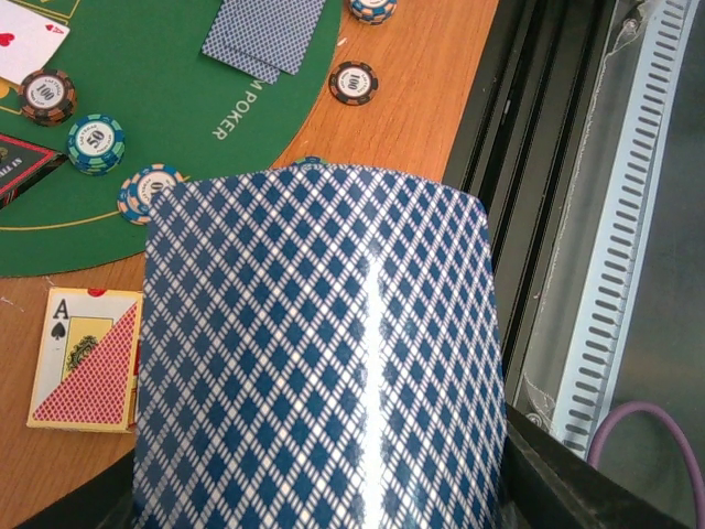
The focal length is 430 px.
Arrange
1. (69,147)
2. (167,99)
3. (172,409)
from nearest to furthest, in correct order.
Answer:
(172,409) < (69,147) < (167,99)

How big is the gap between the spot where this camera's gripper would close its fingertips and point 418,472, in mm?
38

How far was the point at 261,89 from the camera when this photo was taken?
0.347 metres

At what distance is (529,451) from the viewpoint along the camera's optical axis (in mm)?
69

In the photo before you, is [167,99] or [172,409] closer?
[172,409]

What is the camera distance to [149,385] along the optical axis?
0.064 meters

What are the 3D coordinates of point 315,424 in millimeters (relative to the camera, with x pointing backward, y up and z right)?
(-55, -20, -4)

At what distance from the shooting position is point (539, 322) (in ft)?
1.079

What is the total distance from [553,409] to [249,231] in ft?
1.068

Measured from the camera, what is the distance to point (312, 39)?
359 millimetres

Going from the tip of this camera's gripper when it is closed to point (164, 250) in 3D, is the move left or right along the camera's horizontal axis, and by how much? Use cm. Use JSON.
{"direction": "left", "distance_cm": 3.0}

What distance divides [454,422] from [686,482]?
0.366 metres

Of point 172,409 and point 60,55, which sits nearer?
point 172,409

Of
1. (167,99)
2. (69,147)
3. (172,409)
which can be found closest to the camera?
(172,409)

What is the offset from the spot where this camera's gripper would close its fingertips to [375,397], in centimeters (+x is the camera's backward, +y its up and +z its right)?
(3.8, 1.7, 0.3)

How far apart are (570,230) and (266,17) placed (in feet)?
0.994

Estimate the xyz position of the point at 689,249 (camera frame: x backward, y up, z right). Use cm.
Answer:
(-34.8, 1.4, 27.8)

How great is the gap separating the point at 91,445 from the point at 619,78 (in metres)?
0.510

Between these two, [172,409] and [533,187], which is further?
[533,187]

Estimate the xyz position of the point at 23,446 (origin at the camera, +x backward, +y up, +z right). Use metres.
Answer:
(-0.291, -0.123, -0.222)

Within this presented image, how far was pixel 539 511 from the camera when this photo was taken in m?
0.065

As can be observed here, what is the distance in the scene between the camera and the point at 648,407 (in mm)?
302

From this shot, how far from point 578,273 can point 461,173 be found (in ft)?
0.402

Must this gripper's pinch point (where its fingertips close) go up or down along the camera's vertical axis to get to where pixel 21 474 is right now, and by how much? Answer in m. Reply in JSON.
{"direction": "down", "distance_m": 0.106}

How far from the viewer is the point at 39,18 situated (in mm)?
345

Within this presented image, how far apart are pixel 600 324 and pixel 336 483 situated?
1.127 feet

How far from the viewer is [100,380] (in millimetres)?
283
